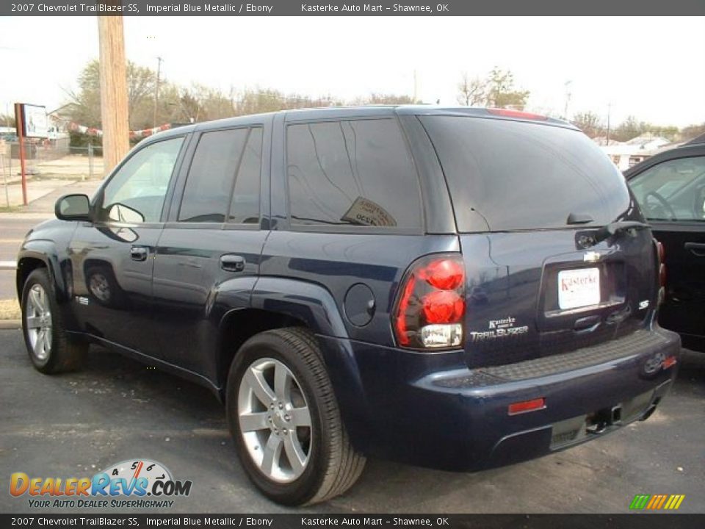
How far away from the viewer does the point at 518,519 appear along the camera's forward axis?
9.27ft

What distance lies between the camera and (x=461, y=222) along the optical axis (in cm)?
249

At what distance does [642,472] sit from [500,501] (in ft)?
2.97

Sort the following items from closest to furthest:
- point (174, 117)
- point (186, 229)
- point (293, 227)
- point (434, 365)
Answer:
point (434, 365) < point (293, 227) < point (186, 229) < point (174, 117)

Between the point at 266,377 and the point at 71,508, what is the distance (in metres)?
1.08

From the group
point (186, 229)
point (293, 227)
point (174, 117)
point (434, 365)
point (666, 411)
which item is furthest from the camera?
point (174, 117)

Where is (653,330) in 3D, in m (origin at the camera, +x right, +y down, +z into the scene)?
(1.52, 0.34, 3.18)

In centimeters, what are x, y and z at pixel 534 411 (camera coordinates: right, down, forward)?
(71, 57, 244)

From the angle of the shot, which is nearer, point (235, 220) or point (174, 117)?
point (235, 220)

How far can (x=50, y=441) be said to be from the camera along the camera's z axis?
3.57 meters

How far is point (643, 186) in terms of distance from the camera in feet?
15.9

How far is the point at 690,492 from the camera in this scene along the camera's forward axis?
3.13 m

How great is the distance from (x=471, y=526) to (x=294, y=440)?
87 centimetres

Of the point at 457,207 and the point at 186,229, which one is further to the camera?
the point at 186,229

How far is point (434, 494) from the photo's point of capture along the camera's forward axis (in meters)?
3.05

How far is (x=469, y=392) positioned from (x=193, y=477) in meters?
1.63

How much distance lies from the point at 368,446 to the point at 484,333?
26.3 inches

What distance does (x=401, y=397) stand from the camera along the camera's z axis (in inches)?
95.3

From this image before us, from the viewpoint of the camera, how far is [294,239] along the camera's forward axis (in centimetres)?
289

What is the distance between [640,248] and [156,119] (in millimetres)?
51432

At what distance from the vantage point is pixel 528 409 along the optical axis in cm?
242

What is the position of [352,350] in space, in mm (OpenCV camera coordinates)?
(1, 349, 2535)

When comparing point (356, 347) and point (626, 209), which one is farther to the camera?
point (626, 209)
